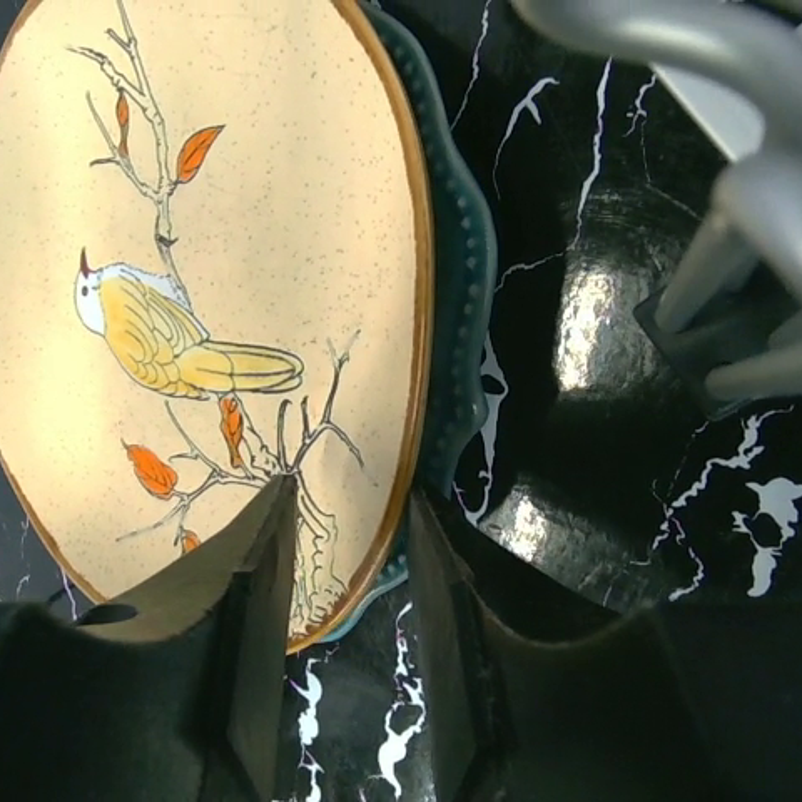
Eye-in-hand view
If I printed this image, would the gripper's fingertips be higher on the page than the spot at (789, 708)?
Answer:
Yep
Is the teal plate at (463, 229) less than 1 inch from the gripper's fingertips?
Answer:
Nope
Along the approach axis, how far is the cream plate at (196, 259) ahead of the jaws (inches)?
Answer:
2.8
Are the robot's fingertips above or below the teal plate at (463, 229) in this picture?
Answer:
Below
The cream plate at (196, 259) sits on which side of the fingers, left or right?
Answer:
left
